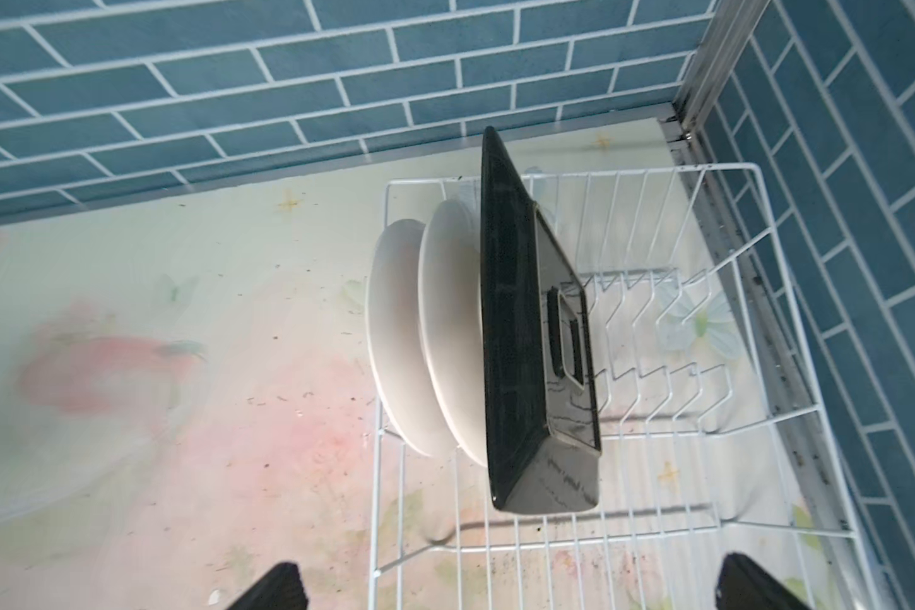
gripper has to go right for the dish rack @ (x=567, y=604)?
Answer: Yes.
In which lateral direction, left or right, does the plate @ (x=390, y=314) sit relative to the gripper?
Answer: left
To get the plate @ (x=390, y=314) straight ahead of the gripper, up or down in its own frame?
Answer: down
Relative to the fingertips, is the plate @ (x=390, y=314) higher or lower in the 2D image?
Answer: Higher.
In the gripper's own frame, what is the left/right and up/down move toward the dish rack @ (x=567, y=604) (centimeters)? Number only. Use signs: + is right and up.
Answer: (5.8, -27.6)
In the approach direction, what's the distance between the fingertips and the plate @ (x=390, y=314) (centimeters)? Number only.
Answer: 20.1
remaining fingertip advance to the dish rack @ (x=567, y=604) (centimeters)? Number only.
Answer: 17.4
